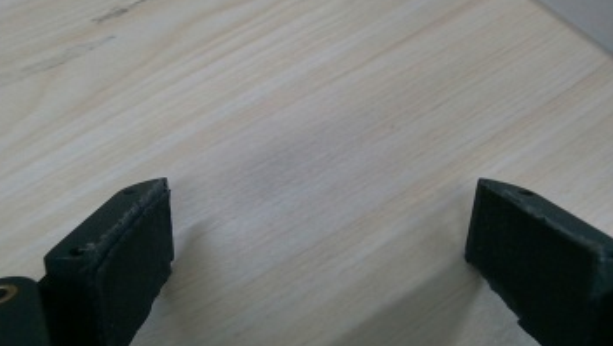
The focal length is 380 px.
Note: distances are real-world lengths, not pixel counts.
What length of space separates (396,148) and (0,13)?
164 mm

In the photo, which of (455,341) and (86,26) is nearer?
(455,341)

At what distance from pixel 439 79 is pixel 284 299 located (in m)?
0.089

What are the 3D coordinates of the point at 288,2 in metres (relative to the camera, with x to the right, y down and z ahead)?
(-0.007, -0.067, 0.147)

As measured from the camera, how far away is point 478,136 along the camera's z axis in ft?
0.401

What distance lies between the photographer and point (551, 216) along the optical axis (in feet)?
0.240

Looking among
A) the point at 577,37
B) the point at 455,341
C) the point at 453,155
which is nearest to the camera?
the point at 455,341

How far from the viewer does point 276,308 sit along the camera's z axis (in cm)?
10.0

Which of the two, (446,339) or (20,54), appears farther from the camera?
(20,54)

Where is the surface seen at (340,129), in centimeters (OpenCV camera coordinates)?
(1.1, -1.4, 12.3)

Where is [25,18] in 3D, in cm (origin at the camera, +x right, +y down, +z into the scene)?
(-11.3, -6.2, 14.5)

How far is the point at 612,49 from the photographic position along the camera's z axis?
0.138 m

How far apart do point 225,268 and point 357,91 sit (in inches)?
2.84

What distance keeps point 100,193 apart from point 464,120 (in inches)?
4.63

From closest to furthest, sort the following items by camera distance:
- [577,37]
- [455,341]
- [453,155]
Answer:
[455,341] < [453,155] < [577,37]

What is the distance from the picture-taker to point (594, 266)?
0.206ft

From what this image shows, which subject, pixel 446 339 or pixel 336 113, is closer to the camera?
pixel 446 339

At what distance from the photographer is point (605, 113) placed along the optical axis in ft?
0.414

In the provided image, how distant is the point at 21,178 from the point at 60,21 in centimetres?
6.8

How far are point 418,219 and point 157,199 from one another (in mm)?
72

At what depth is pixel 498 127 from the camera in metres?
0.124

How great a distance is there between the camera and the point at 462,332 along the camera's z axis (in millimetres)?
99

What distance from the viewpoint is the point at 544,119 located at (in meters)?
0.125
